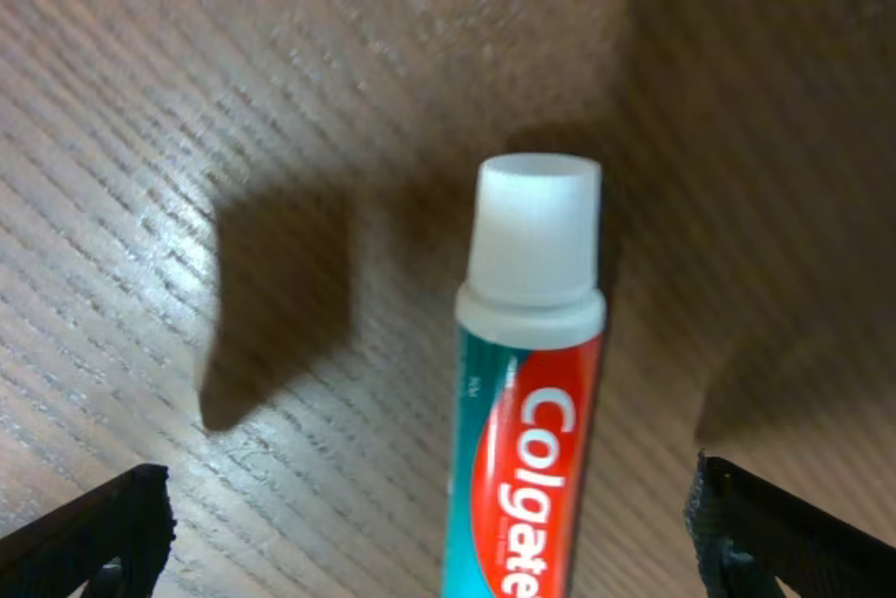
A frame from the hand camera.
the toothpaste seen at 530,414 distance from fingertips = 1 inch.
